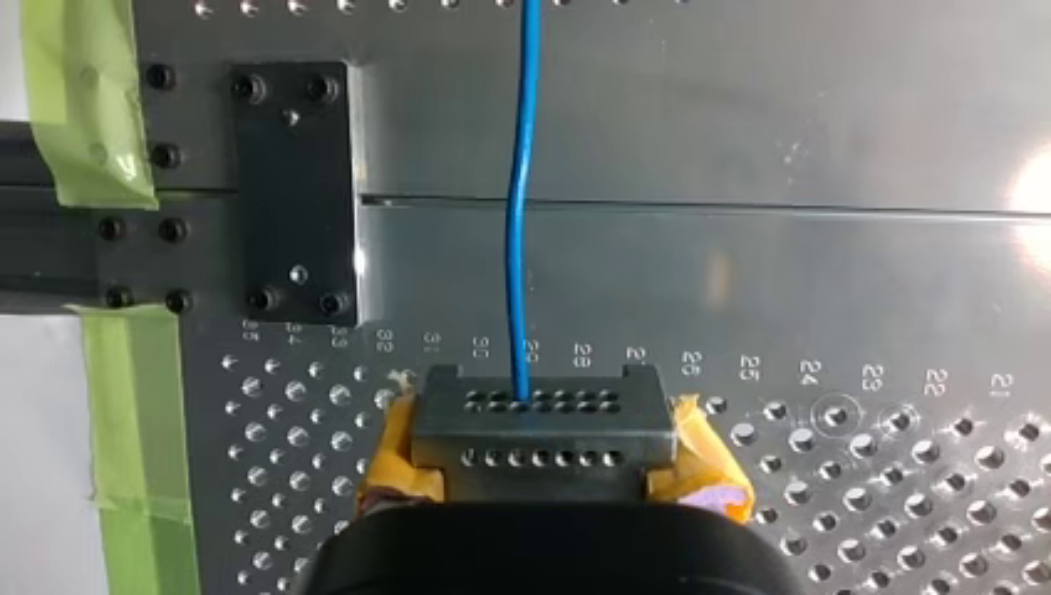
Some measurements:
the black plate len (m): 0.098
